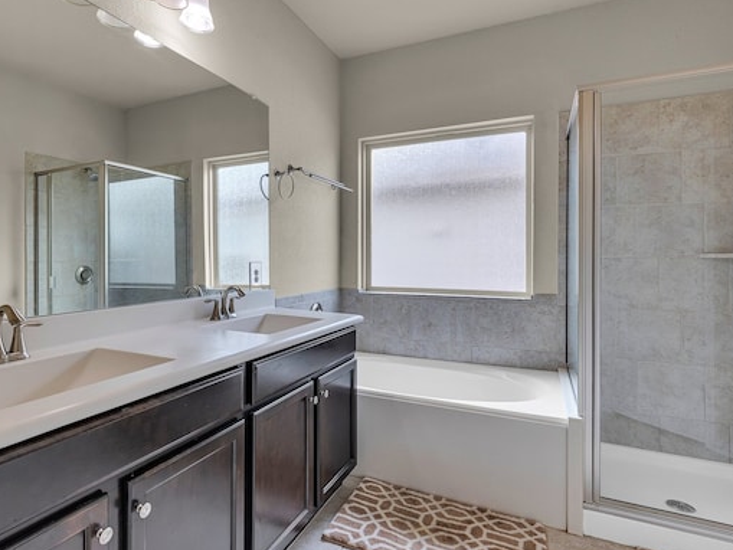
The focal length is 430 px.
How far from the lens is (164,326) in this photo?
5.36 feet

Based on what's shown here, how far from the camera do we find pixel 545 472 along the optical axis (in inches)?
77.0

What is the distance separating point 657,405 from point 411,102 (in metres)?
2.29

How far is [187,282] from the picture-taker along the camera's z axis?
177 cm

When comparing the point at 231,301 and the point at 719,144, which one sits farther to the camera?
the point at 719,144

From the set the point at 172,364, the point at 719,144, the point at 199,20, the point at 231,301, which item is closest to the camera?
the point at 172,364

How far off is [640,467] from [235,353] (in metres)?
2.17

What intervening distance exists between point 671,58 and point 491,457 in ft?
7.48

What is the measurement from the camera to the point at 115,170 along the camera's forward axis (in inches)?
56.9

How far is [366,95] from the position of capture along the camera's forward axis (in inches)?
118

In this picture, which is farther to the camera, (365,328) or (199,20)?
(365,328)

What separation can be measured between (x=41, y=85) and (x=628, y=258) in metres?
2.77

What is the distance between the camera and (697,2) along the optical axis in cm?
236

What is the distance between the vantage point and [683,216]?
2393 millimetres

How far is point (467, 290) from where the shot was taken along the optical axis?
2.87 m

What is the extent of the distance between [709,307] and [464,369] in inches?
50.1

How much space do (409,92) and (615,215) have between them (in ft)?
4.80

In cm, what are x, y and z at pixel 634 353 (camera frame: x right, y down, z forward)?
(146, 43, 250)

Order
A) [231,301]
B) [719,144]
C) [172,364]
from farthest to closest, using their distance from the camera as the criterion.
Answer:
[719,144] > [231,301] > [172,364]

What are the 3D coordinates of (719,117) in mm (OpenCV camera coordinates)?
(1763, -798, 2305)

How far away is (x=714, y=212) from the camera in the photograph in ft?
7.66

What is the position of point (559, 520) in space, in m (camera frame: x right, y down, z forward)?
(0.82, 1.05, 1.94)
